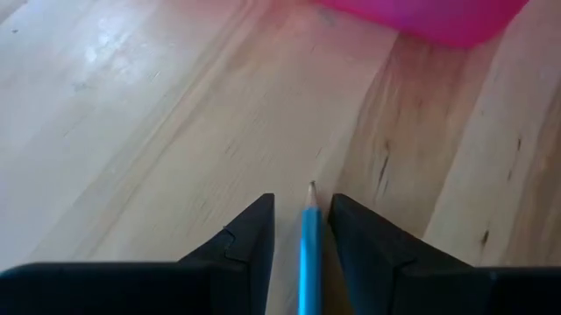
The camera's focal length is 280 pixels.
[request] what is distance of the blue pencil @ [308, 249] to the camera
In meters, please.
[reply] About 0.099 m.
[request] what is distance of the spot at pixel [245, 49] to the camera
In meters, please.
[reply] About 0.143 m.
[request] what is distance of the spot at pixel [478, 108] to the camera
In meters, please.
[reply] About 0.119 m.
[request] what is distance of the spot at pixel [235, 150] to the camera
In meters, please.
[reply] About 0.123 m.
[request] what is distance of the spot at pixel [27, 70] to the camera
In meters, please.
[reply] About 0.152 m.
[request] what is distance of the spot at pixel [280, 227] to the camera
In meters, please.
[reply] About 0.109 m.
